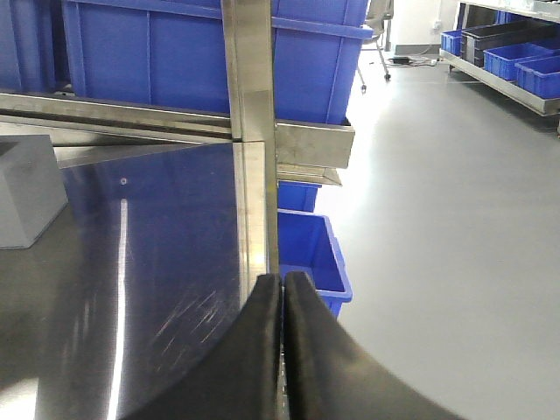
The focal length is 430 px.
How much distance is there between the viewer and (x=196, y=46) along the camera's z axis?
66.0cm

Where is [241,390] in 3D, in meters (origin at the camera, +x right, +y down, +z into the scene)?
(-0.006, 0.029, 0.065)

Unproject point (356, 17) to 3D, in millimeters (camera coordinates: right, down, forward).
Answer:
(116, -270, 654)

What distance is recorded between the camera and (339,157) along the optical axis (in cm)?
70.7

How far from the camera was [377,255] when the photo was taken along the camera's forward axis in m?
1.654

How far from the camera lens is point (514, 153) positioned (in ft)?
8.279

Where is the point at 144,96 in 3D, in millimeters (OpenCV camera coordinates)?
(-217, -161, 701)

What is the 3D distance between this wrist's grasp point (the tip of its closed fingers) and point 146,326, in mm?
225

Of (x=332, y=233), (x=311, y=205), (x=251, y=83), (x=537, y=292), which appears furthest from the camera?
(x=537, y=292)

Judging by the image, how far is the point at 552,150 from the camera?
256.1 centimetres

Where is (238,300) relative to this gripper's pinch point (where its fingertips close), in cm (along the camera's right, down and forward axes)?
(-3.2, 5.1, 21.6)

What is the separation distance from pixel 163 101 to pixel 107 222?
1.050 feet

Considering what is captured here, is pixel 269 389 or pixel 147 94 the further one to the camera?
pixel 147 94

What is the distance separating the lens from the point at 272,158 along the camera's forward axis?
24.87 inches

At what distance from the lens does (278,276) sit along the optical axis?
11.2cm

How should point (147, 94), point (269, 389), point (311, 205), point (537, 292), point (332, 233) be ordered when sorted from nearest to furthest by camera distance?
point (269, 389)
point (147, 94)
point (332, 233)
point (311, 205)
point (537, 292)

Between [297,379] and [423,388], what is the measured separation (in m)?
1.215

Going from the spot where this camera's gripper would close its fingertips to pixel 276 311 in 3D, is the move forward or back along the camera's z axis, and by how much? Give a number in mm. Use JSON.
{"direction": "back", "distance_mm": 26}

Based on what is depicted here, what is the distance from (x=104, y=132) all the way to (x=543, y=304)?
4.671ft

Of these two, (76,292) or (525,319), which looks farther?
(525,319)

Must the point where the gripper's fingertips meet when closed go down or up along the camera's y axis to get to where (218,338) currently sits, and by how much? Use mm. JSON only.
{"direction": "down", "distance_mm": 68}

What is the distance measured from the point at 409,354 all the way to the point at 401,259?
0.453 metres

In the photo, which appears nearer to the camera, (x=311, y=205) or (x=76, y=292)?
(x=76, y=292)

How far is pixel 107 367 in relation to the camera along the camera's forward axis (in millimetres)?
283

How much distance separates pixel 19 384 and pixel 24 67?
0.558 m

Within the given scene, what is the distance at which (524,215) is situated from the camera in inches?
74.92

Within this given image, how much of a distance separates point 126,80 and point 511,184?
204.6 cm
